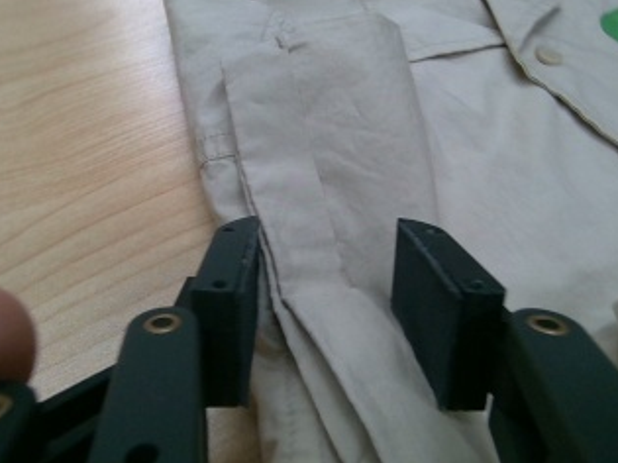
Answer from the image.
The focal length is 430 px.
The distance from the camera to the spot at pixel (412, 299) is 0.089 m.
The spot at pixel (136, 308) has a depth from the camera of 0.110 m.
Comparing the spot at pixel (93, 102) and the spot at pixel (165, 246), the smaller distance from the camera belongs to the spot at pixel (165, 246).
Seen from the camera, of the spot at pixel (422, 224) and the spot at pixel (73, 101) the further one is the spot at pixel (73, 101).
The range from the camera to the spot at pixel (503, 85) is 0.172 m.
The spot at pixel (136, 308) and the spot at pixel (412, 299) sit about 0.071 m from each other.
